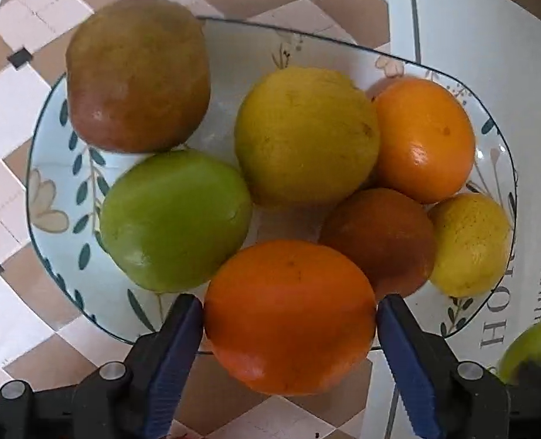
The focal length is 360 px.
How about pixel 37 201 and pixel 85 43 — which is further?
pixel 37 201

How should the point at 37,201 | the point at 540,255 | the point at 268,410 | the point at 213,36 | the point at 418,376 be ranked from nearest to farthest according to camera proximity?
the point at 418,376 < the point at 37,201 < the point at 213,36 < the point at 268,410 < the point at 540,255

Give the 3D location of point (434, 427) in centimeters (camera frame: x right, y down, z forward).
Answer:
(3.5, 4.6, 6.3)

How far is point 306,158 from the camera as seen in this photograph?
0.429 feet

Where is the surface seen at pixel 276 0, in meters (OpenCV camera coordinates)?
(0.002, -0.132, 0.189)

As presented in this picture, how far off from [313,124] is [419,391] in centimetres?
9.5

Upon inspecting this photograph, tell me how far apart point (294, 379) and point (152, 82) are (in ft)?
0.359

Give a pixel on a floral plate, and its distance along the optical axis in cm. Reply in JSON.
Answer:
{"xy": [61, 183], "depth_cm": 14.7}

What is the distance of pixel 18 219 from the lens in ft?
0.519

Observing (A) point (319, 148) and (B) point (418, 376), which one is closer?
(B) point (418, 376)

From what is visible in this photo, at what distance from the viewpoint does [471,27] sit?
0.736 feet

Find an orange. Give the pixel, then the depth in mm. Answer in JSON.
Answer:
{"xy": [288, 315], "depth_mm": 111}

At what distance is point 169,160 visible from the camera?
0.128m

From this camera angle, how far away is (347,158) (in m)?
0.134

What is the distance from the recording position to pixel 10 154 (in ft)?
0.513

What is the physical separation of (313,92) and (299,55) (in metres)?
0.054

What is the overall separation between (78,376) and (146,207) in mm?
121

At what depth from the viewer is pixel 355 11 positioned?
201 mm

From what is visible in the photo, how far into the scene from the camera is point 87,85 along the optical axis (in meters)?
0.107
